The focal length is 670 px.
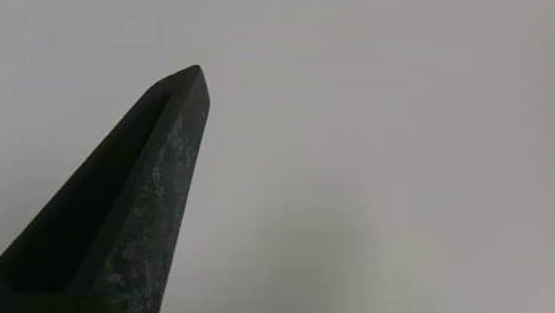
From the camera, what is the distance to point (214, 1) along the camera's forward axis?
1.070ft

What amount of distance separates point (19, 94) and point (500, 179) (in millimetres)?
212

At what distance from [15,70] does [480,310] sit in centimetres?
22.7

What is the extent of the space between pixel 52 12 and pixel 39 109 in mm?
53

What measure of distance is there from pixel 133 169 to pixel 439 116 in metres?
0.206

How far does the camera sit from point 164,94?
12.0 centimetres

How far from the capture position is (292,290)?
0.855 feet

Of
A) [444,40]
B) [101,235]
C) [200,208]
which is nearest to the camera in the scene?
[101,235]

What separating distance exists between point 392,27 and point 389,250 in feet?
0.359

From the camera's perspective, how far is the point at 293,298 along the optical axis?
25.9 centimetres

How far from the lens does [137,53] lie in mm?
317

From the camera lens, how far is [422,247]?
26.1cm

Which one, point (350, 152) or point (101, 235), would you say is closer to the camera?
point (101, 235)

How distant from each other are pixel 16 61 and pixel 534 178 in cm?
23.5

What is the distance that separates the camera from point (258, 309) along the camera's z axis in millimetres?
259

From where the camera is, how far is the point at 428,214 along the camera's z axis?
267 millimetres

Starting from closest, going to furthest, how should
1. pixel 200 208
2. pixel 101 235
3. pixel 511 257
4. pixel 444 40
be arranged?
pixel 101 235
pixel 511 257
pixel 200 208
pixel 444 40

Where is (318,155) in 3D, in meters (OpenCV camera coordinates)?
(0.018, 0.000, 0.284)

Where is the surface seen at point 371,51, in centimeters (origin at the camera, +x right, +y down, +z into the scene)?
(4.4, -4.8, 30.4)

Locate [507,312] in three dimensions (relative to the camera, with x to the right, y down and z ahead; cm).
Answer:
(8.7, 6.0, 24.6)

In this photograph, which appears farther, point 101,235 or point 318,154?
point 318,154

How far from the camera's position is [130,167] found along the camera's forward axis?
0.338 ft

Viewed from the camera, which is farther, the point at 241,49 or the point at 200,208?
the point at 241,49
